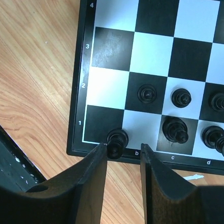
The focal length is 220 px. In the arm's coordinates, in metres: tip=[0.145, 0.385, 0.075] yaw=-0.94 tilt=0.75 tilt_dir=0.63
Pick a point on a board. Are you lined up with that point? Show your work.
Board: pixel (80, 76)
Spot straight below the gripper: (125, 141)
Gap right in the image ~ -0.037 m
Gap up in the image ~ 0.052 m
Image right, in the arm's axes = (cos(yaw), sin(yaw)) = (cos(-0.94), sin(-0.94)) = (0.590, -0.808)
Image up, in the arm's axes = (-sin(yaw), cos(yaw)) = (0.808, 0.590)
Move = gap right * image right + gap up * image up = -0.037 * (0.590, -0.808) + 0.052 * (0.808, 0.590) = (0.020, 0.061) m
Target = tip + move = (0.145, 0.385) + (0.020, 0.061) = (0.165, 0.446) m
Length of the move = sqrt(0.020**2 + 0.061**2) = 0.064 m
Lined up (within 0.02 m)? 0.064 >= 0.02, so no
